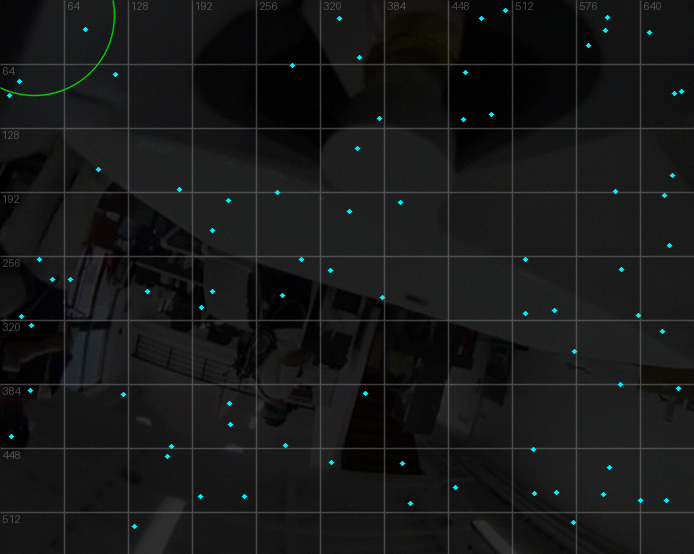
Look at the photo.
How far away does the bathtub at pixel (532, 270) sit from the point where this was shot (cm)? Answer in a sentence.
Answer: From the viewpoint of this photo, the bathtub at pixel (532, 270) is 25 cm away.
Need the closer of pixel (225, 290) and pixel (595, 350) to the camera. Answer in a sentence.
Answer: Of pixel (225, 290) and pixel (595, 350), the one in front from the camera's view is pixel (595, 350).
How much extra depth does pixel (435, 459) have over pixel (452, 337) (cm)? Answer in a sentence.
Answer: With pixel (452, 337) set to zero depth, pixel (435, 459) sits at 60 cm.
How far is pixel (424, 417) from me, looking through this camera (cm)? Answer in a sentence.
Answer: The distance from the camera to pixel (424, 417) is 325 cm.
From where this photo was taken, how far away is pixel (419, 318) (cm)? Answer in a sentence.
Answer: Along the camera's viewing axis, pixel (419, 318) is 320 cm out.
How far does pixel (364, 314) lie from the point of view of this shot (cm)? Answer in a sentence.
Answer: In this image, the depth of pixel (364, 314) is roughly 340 cm.
